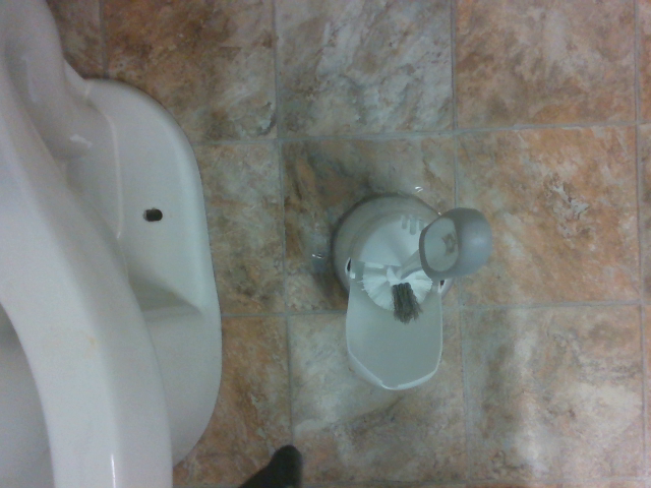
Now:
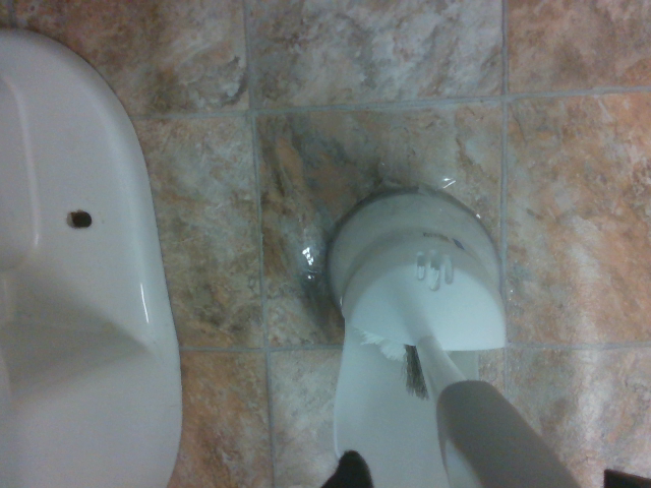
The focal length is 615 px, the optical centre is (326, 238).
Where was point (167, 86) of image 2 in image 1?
[219, 122]
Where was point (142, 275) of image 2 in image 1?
[197, 256]
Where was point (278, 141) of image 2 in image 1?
[297, 161]
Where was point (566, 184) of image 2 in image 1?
[498, 190]
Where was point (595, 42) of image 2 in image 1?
[514, 95]
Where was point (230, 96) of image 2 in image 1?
[263, 128]
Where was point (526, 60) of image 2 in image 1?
[468, 106]
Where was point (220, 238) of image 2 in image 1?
[253, 231]
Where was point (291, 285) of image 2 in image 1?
[306, 264]
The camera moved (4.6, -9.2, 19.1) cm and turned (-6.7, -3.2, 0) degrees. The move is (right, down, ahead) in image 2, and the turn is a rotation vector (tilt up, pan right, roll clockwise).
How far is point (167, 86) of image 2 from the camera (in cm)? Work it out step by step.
In image 1: (219, 122)
Lens distortion: small
Without the rotation = (219, 122) rotated by (6.7, 3.2, 0) degrees = (251, 47)
Disparity in x = 251 - 167 = 84 px
Pixels from centre = 251 - 326 = -75 px
Depth = (focal length · move right - pixels from centre · move ahead) / disparity = (615 · 4.6 - (-75) · 19.1) / 84 = (2829 - (-1432.5)) / 84 = 4261.5 / 84 = 50.7 cm
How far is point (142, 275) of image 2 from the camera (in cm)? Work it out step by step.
In image 1: (197, 256)
Lens distortion: small
Without the rotation = (197, 256) rotated by (6.7, 3.2, 0) degrees = (232, 184)
Disparity in y = 184 - 275 = -91 px
Pixels from centre = 184 - 238 = -54 px
Depth = (focal length · move down - pixels from centre · move ahead) / disparity = (615 · (-9.2) - (-54) · 19.1) / (-91) = (-5658 - (-1031.4)) / (-91) = -4626.6 / (-91) = 50.8 cm
